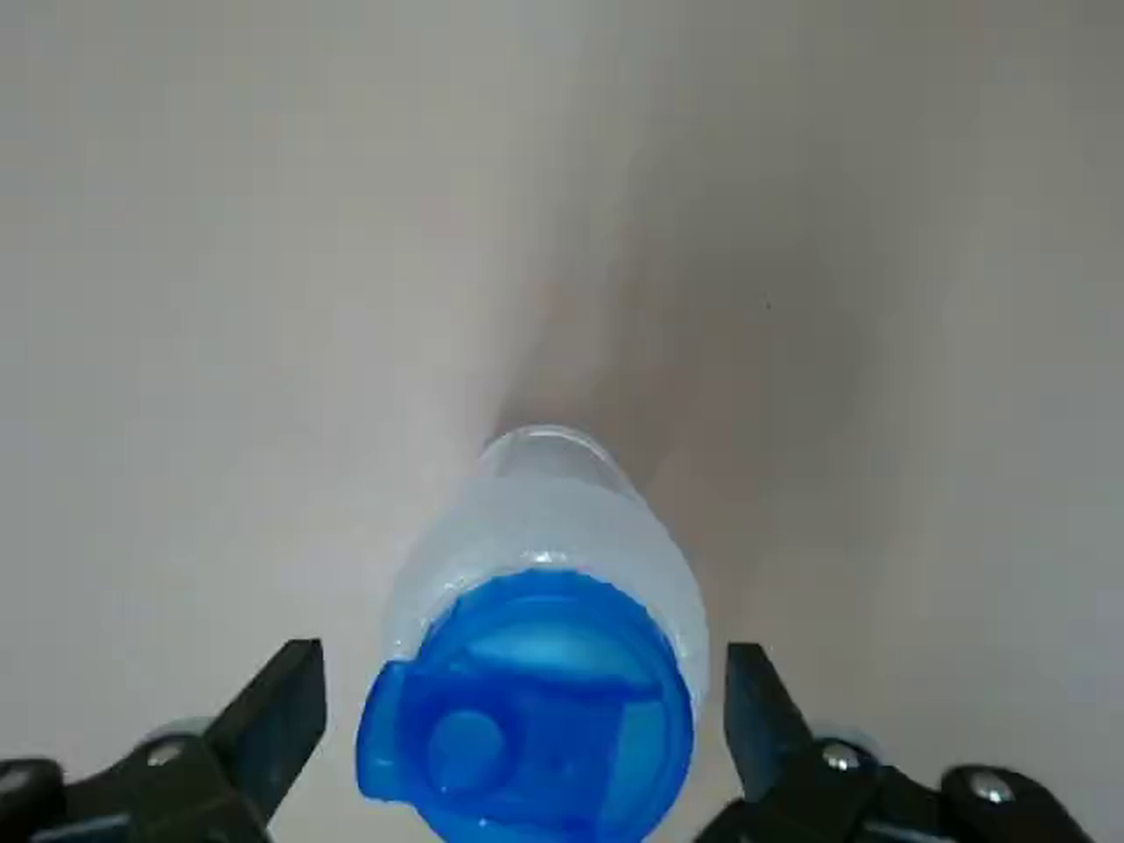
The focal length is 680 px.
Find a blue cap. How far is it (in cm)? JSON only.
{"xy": [536, 719], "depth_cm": 13.7}
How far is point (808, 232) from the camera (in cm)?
36.0
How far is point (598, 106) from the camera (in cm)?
34.9
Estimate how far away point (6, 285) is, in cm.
34.5
